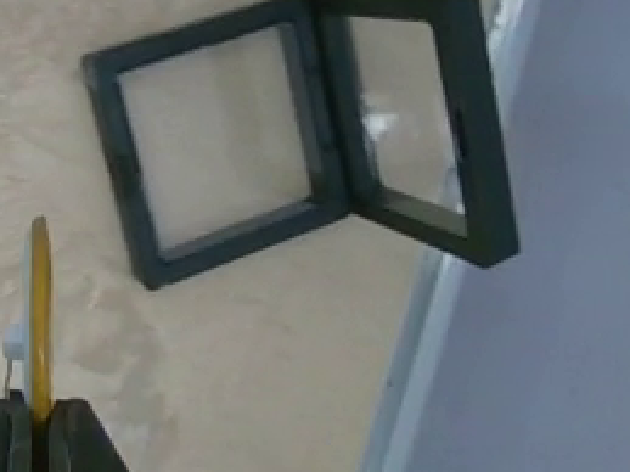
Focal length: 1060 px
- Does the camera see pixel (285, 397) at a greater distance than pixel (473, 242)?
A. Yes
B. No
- A.
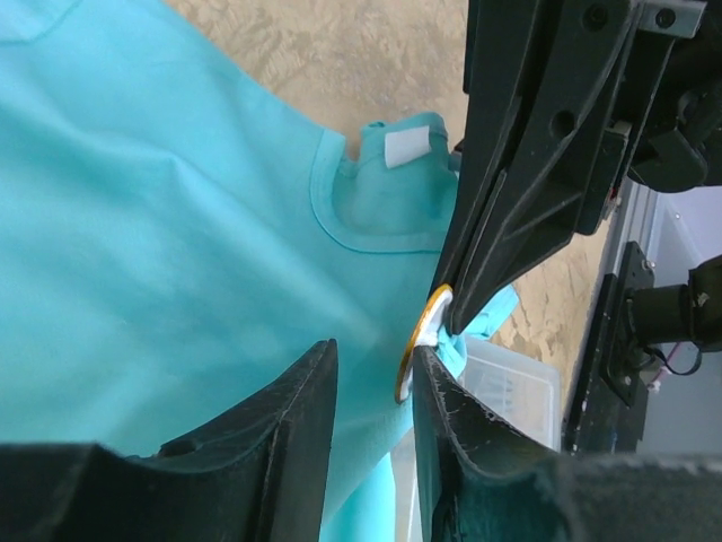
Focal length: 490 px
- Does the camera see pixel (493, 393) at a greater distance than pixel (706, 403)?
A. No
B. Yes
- A.
